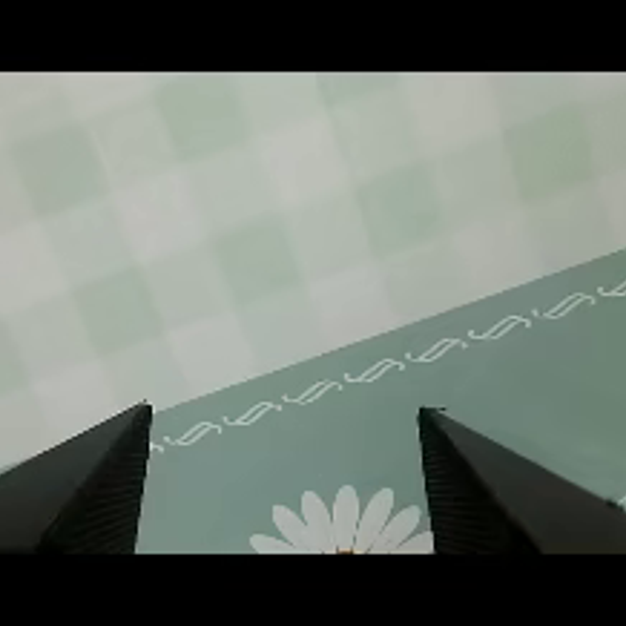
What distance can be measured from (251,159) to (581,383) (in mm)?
212

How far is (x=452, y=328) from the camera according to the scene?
369 millimetres

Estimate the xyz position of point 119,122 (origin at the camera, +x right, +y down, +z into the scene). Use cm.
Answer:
(-9.7, -9.6, 34.4)

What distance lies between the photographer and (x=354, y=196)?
0.354 meters

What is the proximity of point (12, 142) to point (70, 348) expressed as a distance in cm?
11.0

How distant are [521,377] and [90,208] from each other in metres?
0.244

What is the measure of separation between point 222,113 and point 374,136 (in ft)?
0.252

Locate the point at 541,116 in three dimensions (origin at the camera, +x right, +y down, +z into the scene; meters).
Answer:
(0.113, -0.098, 0.347)

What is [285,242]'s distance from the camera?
358 mm

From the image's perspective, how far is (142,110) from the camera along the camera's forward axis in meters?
0.343

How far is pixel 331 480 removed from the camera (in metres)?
0.384

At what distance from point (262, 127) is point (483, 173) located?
11.4 cm

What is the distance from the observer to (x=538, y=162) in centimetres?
35.2

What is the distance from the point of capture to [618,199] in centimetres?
35.6

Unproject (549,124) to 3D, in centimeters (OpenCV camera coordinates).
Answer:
(11.8, -9.4, 34.8)

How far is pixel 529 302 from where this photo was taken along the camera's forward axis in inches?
14.42

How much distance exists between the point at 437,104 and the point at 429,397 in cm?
15.2

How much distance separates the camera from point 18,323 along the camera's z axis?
36.4 centimetres
